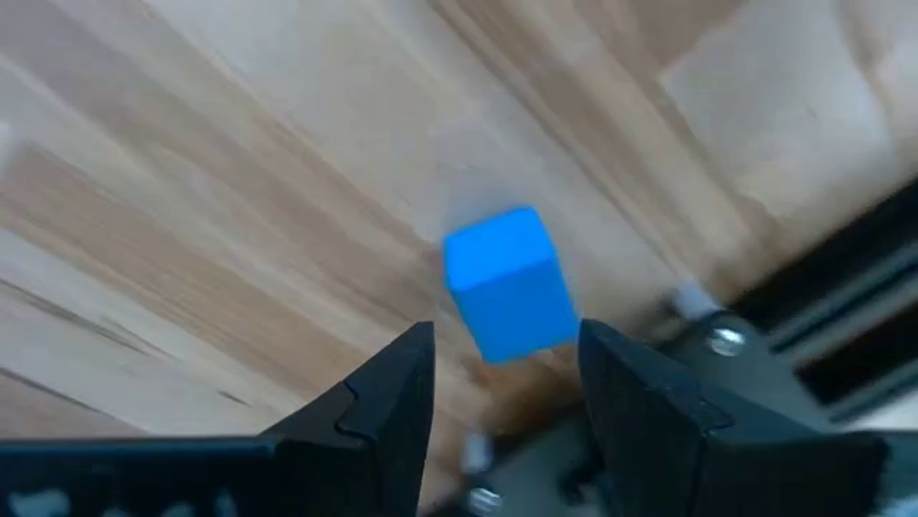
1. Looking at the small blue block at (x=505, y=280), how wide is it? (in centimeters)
2.9 centimeters
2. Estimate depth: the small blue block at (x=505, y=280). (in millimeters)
126 millimeters
